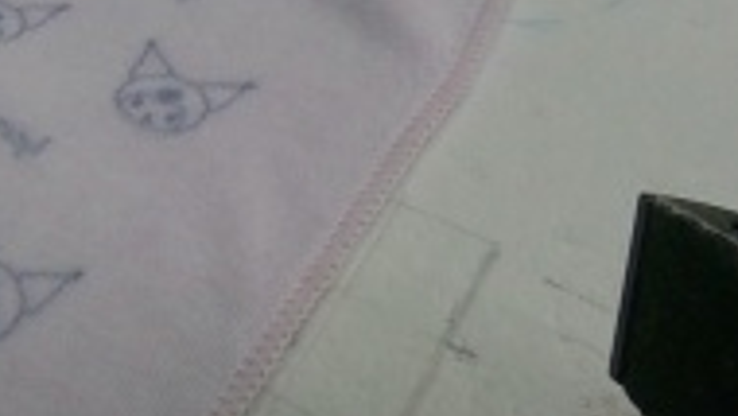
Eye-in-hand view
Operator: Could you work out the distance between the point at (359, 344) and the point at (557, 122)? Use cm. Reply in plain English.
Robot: I get 6.9 cm.
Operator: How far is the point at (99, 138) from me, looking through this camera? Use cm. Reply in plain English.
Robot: It's about 17.3 cm away.
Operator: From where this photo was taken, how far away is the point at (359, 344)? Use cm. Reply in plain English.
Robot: Estimated at 15.2 cm.
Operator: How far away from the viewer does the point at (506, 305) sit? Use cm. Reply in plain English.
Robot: 16.1 cm, roughly.
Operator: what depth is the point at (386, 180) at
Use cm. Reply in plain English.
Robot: About 17.5 cm from the camera.
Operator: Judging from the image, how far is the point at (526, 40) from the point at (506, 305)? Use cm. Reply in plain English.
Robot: Approximately 7.1 cm.
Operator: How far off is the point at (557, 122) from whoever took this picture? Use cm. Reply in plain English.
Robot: Estimated at 19.0 cm.
